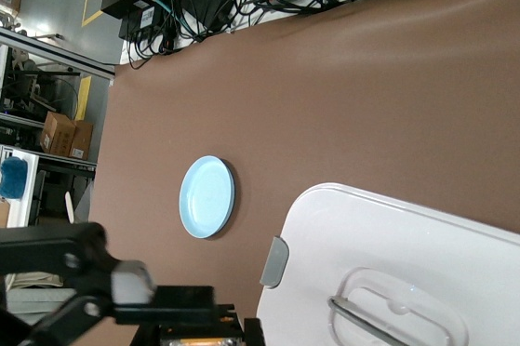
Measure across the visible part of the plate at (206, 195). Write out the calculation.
True span ≈ 18.3 cm
Opposite edges: (206, 155), (206, 236)
Span in pixels = 236 - 155 = 81 px
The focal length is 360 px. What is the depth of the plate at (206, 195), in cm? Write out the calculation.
Distance from the camera = focal length · true span / span in pixels = 360 · 18.3 / 81 = 81.3 cm
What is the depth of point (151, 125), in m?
1.066
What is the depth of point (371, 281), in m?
0.368
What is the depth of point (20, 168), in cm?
213.1
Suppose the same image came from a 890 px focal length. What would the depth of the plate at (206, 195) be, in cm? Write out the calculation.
Distance from the camera = focal length · true span / span in pixels = 890 · 18.3 / 81 = 201.1 cm
